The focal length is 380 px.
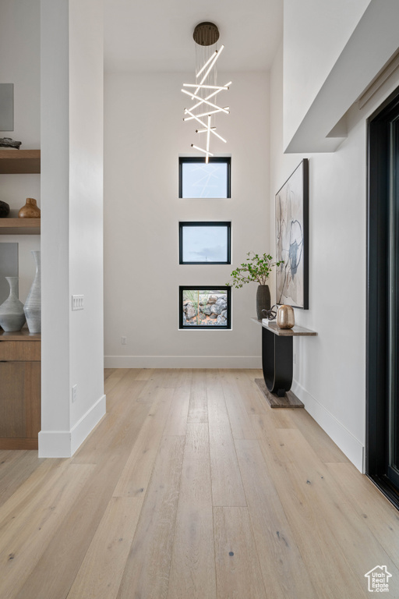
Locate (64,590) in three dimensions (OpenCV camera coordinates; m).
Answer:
(-0.46, 0.99, 1.30)

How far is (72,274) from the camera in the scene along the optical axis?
2500 mm

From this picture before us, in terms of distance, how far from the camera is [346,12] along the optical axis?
1.43 metres

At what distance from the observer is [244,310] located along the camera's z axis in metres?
5.12

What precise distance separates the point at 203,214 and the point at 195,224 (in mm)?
183

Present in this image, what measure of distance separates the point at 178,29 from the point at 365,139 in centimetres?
316

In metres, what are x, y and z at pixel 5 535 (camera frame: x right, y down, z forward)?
(-0.82, 0.99, 1.59)

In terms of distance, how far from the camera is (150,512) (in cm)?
177

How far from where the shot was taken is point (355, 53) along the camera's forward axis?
60.2 inches

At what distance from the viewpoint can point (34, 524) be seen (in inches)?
66.0

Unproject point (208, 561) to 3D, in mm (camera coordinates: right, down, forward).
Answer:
(34, 991, 1441)

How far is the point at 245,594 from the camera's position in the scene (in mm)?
1281

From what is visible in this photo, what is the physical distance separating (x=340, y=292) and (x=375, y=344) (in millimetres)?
580

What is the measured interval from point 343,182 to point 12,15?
2715 mm

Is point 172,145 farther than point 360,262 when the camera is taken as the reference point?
Yes

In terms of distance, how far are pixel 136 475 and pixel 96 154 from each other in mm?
2371

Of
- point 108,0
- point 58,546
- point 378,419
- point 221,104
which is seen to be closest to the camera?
point 58,546

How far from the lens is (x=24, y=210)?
2604 millimetres

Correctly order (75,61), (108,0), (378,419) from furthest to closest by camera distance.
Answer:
(108,0), (75,61), (378,419)

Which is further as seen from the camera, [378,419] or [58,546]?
[378,419]

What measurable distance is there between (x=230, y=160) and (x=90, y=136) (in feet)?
9.00

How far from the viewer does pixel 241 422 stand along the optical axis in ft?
9.97
